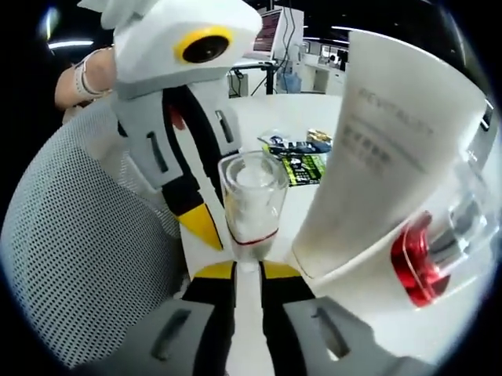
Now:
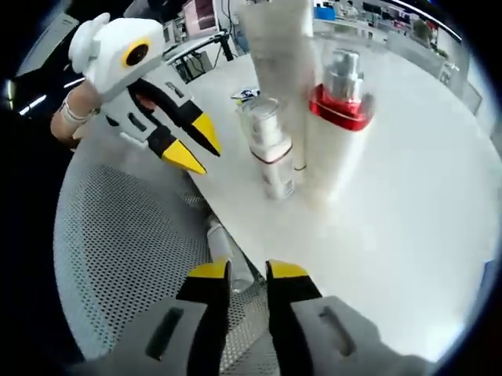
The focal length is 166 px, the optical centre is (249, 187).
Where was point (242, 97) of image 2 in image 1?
[271, 143]
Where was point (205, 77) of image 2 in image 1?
[239, 102]
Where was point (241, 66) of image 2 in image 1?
[283, 109]
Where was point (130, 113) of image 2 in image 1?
moved
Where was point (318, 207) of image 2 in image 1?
hidden
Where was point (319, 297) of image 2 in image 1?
on the gripper
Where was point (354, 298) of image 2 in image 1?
out of view
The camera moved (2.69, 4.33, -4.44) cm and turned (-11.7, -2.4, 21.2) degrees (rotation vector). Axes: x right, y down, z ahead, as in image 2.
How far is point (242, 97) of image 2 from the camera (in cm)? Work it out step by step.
Same point in image 1: (271, 143)
Lens distortion: too large to triangulate
Depth by eye ≈ 32.0 cm
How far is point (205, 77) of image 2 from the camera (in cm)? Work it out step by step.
Same point in image 1: (239, 102)
Lens distortion: too large to triangulate
Depth by eye ≈ 46.7 cm
